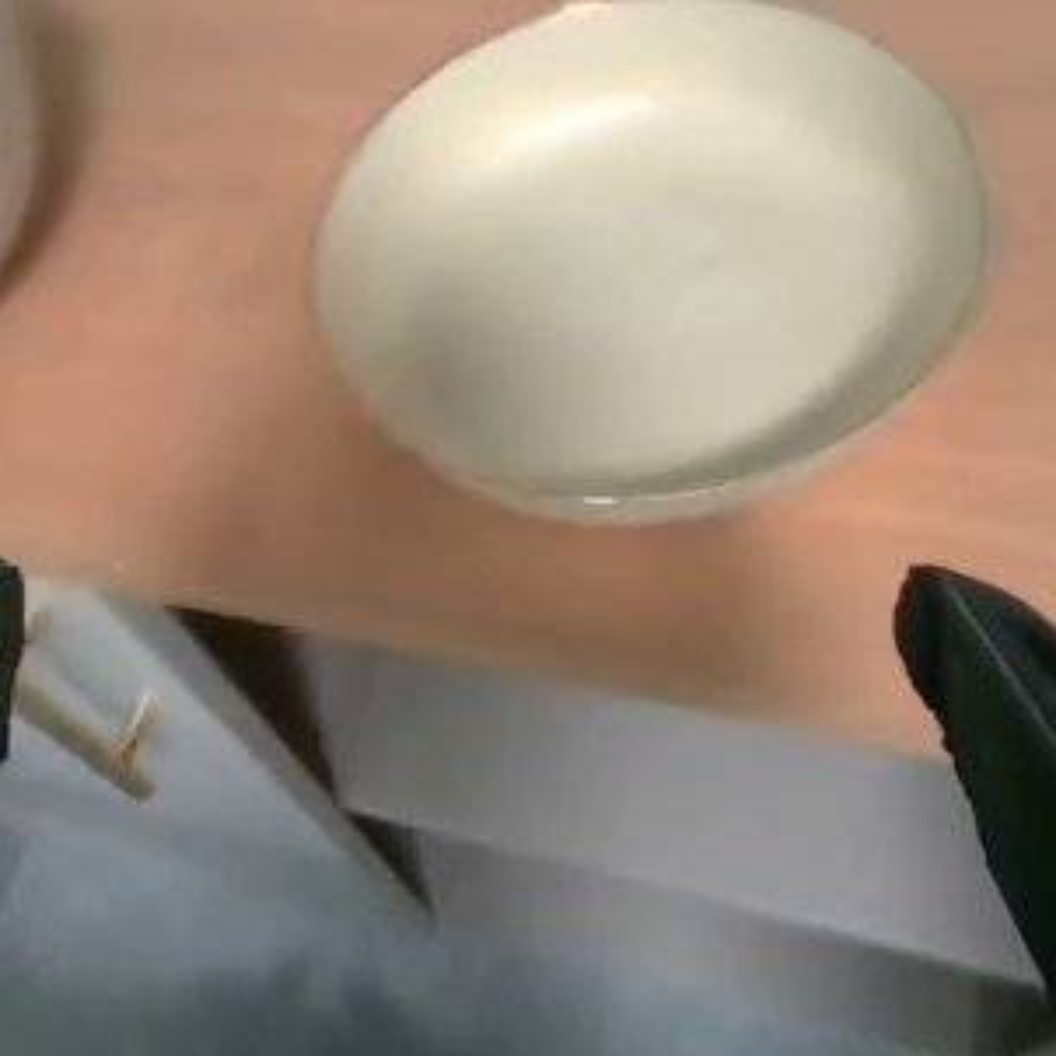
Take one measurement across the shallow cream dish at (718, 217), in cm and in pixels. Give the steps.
Physical span ≈ 15.7 cm
Edge pixels: (359, 397), (944, 105)
Span in the image = √((944 - 359)² + (397 - 105)²) = 654 px
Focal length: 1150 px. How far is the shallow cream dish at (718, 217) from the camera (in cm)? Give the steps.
Distance from the camera = focal length × physical span / span in the image = 1150 × 15.7 / 654 = 27.6 cm
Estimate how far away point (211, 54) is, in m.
0.396
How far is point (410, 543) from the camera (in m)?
0.281
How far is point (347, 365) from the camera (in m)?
0.290
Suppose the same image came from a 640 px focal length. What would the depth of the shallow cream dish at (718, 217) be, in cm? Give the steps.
Distance from the camera = focal length × physical span / span in the image = 640 × 15.7 / 654 = 15.4 cm
